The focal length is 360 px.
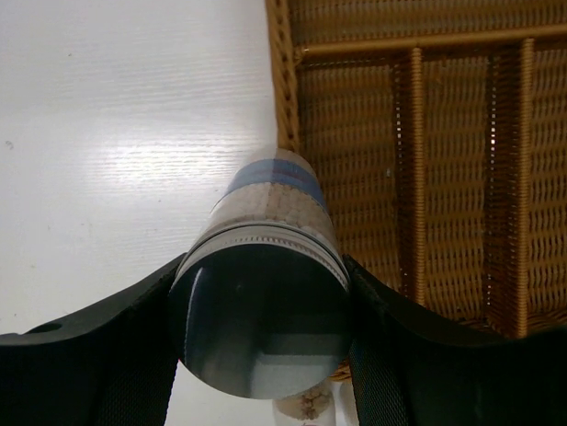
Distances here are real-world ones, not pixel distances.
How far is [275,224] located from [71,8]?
0.317m

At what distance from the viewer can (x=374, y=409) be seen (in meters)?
0.089

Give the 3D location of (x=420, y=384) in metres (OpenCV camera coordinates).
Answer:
(0.023, 0.029, 0.060)

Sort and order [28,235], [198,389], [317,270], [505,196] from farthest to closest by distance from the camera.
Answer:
[198,389], [28,235], [505,196], [317,270]

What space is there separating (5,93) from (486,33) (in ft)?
1.295

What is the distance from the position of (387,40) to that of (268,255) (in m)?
0.224

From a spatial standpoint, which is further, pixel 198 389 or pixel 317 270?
pixel 198 389

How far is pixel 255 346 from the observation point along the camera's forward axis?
0.106m

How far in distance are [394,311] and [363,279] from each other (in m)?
0.026

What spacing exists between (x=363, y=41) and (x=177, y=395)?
0.376m

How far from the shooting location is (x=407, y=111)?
285mm

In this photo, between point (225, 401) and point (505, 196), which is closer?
point (505, 196)

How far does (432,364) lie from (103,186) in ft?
1.110

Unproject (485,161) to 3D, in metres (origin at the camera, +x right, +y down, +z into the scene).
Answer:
(0.184, -0.047, 0.329)

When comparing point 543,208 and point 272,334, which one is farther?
point 543,208

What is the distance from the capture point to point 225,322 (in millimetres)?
103

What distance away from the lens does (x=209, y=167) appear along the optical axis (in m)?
0.331

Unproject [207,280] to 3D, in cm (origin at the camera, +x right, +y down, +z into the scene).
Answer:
(-2.1, 1.9, 9.9)

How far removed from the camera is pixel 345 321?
105mm

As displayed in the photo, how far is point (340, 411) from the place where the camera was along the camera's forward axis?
0.387 metres

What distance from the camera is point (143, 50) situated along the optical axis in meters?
0.310

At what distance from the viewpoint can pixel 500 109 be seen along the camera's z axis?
30.5cm

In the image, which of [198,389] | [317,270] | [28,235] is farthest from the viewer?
[198,389]
